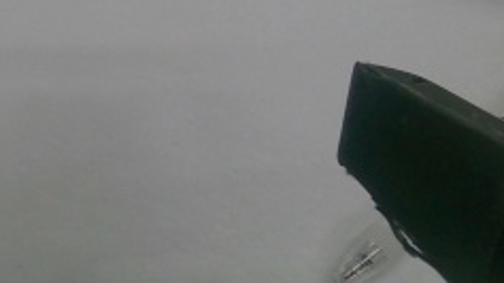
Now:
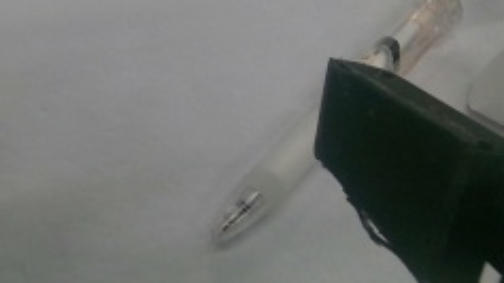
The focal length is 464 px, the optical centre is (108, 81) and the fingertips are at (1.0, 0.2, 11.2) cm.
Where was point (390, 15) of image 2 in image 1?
[503, 96]
